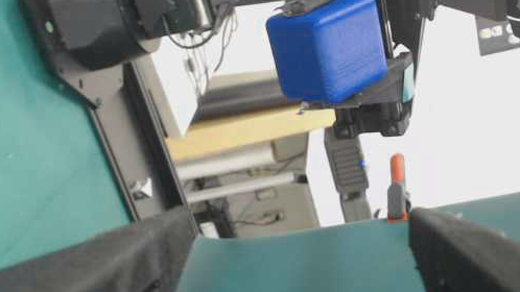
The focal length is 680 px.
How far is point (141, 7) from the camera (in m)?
0.698
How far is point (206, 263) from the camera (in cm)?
89.9
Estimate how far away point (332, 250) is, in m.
0.875
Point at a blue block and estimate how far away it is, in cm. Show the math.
Position in the image: (328, 51)
Edge pixels: (275, 65), (381, 39)
Size in the image = sqrt((381 - 275)^2 + (65 - 39)^2) = 109 px
True size: about 5.1 cm
Depth = focal length * true size / size in the image = 680 * 5.1 / 109 = 31.8 cm
